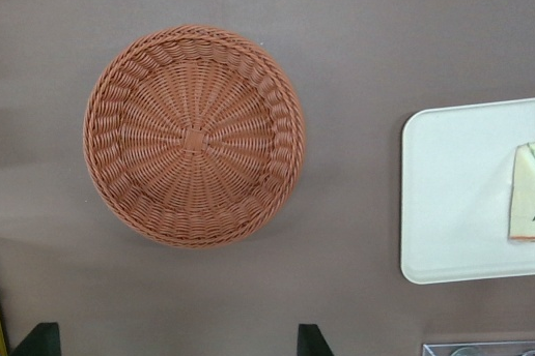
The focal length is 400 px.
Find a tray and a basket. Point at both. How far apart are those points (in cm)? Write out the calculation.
Tray: at (458, 196), depth ≈ 58.9 cm
Basket: at (194, 137), depth ≈ 57.1 cm
Offset across the image ≈ 39.8 cm
Depth offset = 58.9 - 57.1 = 1.8 cm
Straight-line distance = √(offset across the image² + depth offset²) = √(39.8² + 1.8²) = 39.8 cm
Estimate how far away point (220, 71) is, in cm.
54.4
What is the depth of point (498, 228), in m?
0.599
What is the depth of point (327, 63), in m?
0.550
